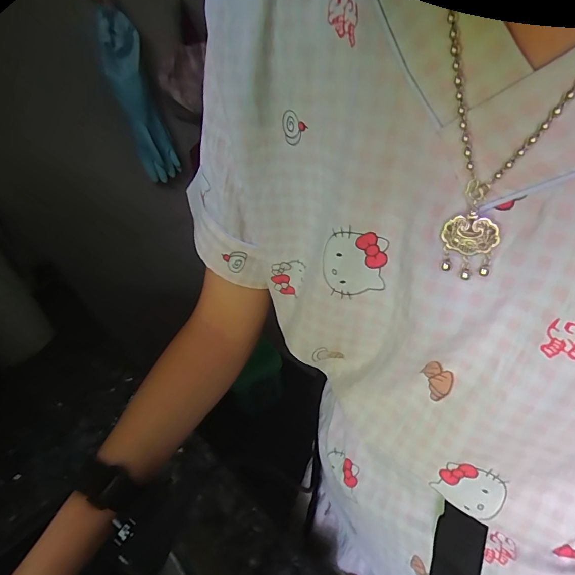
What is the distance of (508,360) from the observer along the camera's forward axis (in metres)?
0.19

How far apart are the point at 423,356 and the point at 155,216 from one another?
124.2 centimetres

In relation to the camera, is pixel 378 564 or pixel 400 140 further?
pixel 378 564

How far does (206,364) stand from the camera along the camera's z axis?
341 mm

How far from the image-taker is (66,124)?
0.84 meters

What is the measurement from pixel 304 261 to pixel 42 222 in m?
0.88

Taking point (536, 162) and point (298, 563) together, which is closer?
point (536, 162)

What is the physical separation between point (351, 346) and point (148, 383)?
0.618 feet

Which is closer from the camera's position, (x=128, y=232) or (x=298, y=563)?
(x=298, y=563)

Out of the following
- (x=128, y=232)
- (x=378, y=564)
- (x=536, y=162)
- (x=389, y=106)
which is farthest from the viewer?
(x=128, y=232)

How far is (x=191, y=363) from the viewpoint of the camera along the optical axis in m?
0.34

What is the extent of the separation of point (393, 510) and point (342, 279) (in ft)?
0.65

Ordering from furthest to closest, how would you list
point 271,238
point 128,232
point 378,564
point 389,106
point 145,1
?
point 128,232, point 145,1, point 378,564, point 271,238, point 389,106

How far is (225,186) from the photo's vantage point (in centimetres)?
27.1

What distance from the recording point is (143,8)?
39.71 inches

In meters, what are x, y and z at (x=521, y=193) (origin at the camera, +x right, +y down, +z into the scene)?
(0.098, -0.039, 0.159)

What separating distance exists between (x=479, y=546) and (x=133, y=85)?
1.21 m

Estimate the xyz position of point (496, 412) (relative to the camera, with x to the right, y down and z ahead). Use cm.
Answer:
(10.7, 6.4, 19.6)

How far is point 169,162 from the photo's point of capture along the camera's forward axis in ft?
3.88

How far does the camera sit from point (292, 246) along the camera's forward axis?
0.28 metres

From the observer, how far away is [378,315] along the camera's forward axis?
23.3 centimetres

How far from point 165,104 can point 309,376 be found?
1025 mm

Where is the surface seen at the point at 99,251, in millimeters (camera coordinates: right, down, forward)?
(-572, -111, 1177)
